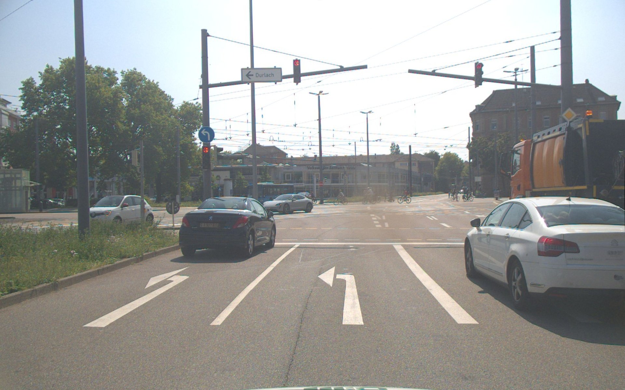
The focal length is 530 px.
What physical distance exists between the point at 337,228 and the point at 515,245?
16246mm

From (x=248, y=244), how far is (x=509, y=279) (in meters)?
6.41

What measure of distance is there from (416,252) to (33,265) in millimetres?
8963

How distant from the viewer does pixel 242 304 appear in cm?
718

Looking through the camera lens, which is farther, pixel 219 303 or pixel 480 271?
pixel 480 271

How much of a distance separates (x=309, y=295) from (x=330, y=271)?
2.51 metres

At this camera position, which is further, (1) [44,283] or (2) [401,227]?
(2) [401,227]

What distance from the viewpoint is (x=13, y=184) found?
53056 mm

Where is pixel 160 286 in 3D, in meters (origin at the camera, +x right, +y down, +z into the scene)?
(-2.53, 1.45, 8.48)

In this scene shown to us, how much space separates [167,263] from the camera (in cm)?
1138

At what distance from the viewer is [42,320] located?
20.5ft

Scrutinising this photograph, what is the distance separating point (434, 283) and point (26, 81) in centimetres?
7801

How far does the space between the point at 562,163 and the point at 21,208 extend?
54325 millimetres

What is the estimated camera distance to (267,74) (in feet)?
63.9

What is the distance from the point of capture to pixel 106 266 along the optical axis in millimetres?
10003

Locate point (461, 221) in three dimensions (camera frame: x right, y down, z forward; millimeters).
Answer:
(7722, 1535, 28231)

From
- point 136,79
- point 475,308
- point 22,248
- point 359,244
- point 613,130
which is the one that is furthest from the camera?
point 136,79

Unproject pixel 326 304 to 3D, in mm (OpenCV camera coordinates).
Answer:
(122, 1477, 7198)

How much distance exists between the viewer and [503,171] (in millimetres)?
16504

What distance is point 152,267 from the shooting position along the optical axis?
11.0 m

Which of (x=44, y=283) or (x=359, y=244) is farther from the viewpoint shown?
(x=359, y=244)

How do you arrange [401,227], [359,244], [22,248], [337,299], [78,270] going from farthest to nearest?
[401,227] > [359,244] > [22,248] > [78,270] > [337,299]

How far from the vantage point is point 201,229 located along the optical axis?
12.1 metres
